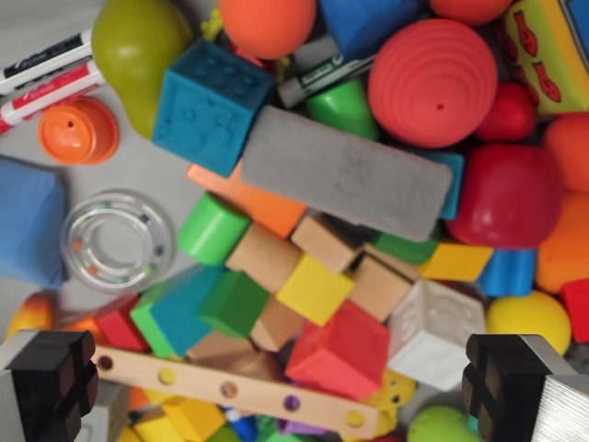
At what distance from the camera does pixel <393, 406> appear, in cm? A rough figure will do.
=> around 39 centimetres
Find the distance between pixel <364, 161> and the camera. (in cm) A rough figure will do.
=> around 29 centimetres
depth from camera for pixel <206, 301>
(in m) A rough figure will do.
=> around 0.36 metres
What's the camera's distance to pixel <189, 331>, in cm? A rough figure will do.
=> around 36 centimetres
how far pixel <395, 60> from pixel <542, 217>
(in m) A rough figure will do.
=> around 0.14 metres
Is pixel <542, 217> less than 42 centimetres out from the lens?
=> yes
